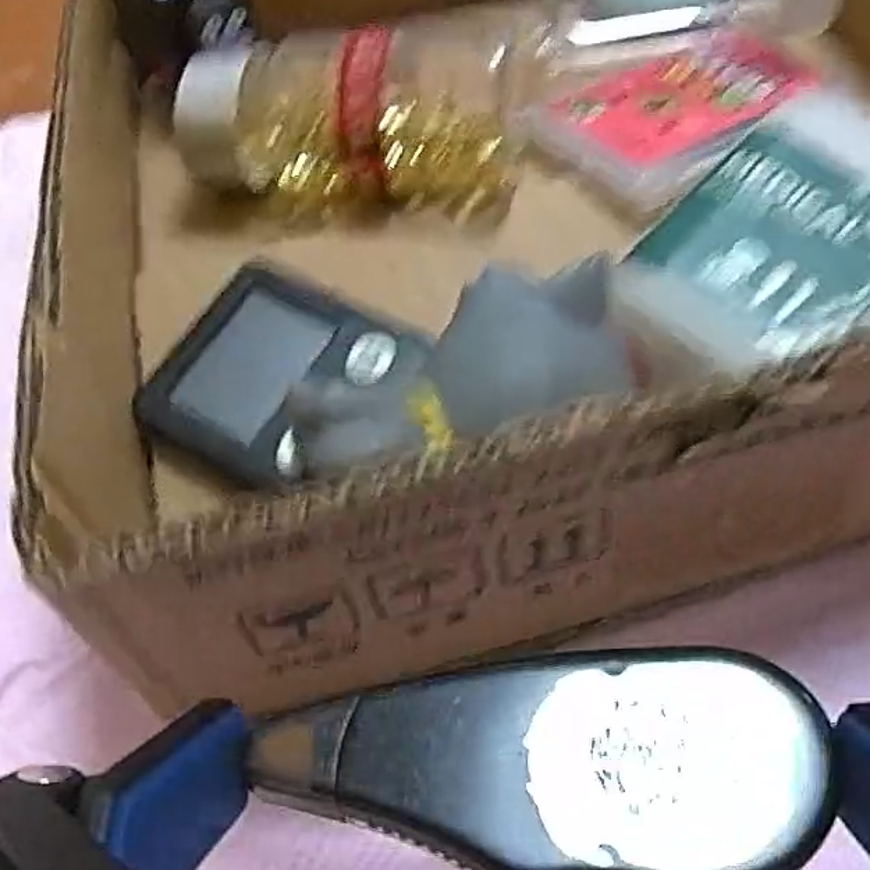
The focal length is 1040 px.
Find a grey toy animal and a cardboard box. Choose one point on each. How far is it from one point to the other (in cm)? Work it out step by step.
Grey toy animal: at (521, 348), depth ≈ 19.8 cm
Cardboard box: at (574, 518), depth ≈ 17.9 cm
Difference across the image ≈ 3.3 cm
Depth difference = 19.8 − 17.9 = 1.9 cm
Total distance = √(difference across the image² + depth difference²) = √(3.3² + 1.9²) = 3.8 cm
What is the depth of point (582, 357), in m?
0.199
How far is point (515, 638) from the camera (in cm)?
21.3
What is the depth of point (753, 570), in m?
0.222
